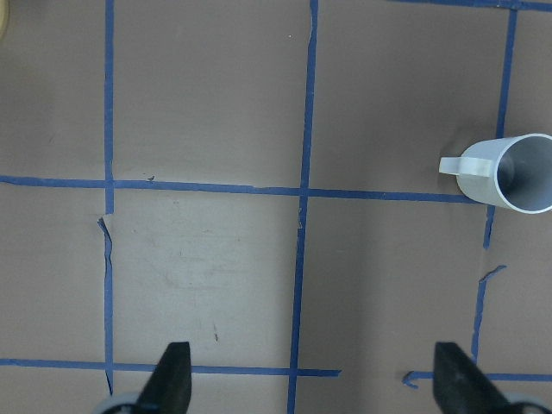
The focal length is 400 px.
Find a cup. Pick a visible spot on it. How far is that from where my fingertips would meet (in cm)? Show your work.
Where the fingertips would meet: at (309, 352), depth: about 16.0 cm
Cup: at (504, 172), depth: about 50.2 cm
Ahead = object depth - fingertip depth = 50.2 - 16.0 = 34.2 cm
Right of the fingertips: about 27.2 cm
Down from the fingertips: about -10.2 cm
Straight-line distance = sqrt(ahead^2 + right^2 + down^2) = sqrt(34.2^2 + 27.2^2 + (-10.2)^2) = 44.9 cm
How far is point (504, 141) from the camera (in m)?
0.421
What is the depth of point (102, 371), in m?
0.521
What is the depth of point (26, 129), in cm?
48.1
